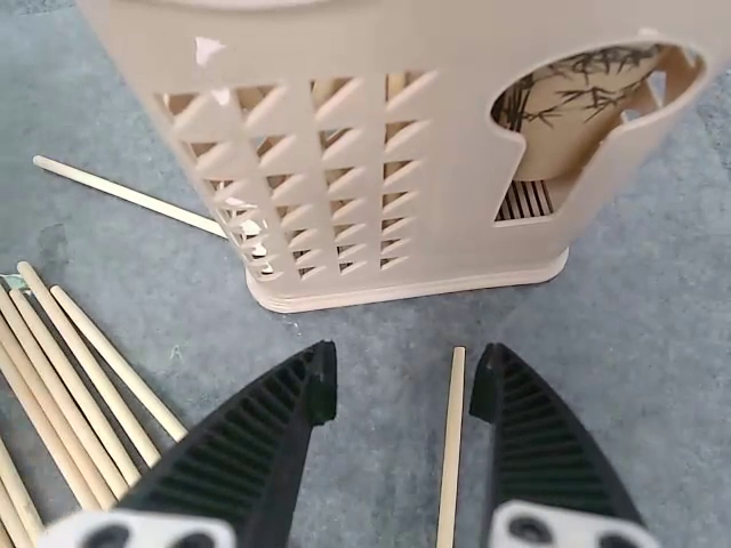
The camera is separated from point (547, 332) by 0.218 meters.
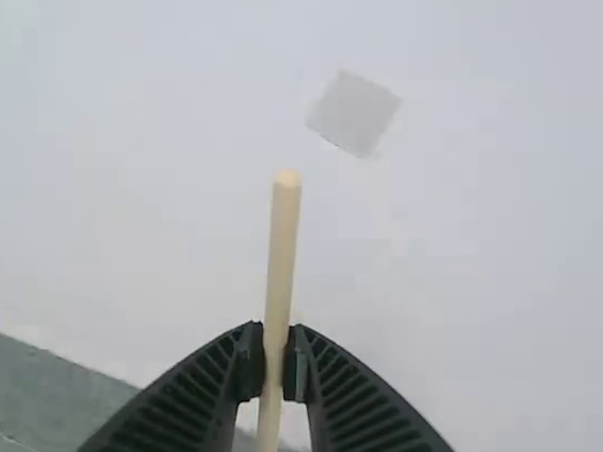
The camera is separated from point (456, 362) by 0.422 meters.
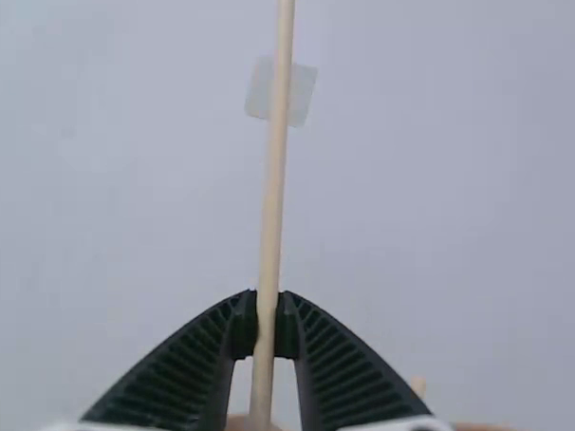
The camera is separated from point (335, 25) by 0.349 meters.
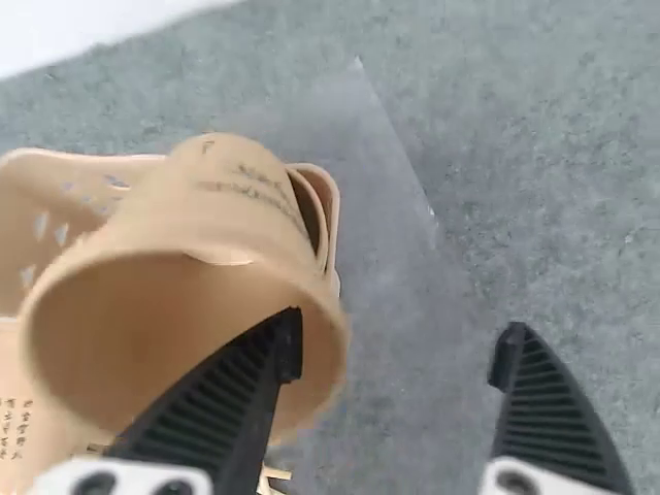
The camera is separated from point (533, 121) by 0.373 meters.
